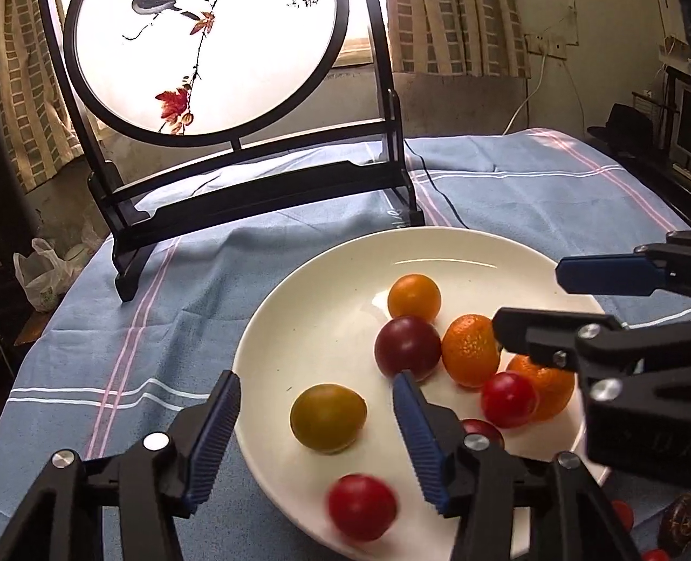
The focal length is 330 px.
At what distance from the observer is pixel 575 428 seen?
0.151 meters

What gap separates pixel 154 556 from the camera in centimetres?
3.6

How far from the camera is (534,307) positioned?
22.7 cm

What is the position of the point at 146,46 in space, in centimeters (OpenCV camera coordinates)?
(-19.0, -24.0, 22.5)

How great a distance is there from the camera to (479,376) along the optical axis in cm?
17.0

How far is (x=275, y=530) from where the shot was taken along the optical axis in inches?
5.51

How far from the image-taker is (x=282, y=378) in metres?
0.209

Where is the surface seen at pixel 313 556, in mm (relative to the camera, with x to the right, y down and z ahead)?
(-13, 143, 127)

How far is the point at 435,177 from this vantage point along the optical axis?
1.446ft

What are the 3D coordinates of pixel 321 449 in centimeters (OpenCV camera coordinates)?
(-1.1, 8.7, 15.5)

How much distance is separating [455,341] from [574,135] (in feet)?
4.142

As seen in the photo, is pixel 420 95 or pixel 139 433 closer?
pixel 139 433

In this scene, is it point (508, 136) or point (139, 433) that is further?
point (508, 136)

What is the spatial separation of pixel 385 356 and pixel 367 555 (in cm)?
10.9

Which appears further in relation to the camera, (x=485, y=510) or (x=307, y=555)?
(x=307, y=555)

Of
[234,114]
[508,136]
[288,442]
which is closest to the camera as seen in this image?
[288,442]

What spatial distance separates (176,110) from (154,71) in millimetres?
52

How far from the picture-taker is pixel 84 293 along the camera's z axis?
328 millimetres

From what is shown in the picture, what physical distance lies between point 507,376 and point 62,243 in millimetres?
1520

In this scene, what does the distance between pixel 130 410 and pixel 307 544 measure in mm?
166

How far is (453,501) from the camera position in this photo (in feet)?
0.198

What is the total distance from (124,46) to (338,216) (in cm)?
31.9

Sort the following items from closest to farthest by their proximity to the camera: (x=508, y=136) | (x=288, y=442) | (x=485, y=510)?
1. (x=485, y=510)
2. (x=288, y=442)
3. (x=508, y=136)
